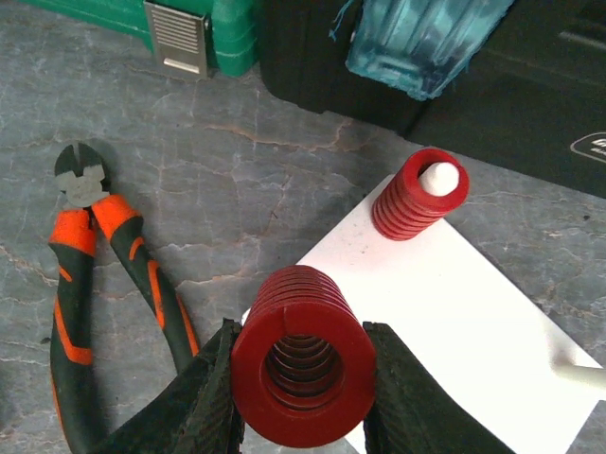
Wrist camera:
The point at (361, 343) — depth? approximately 78 mm
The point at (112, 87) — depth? approximately 229 mm
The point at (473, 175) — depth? approximately 237 mm
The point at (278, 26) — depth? approximately 179 mm
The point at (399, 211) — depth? approximately 174 mm
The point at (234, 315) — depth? approximately 198 mm
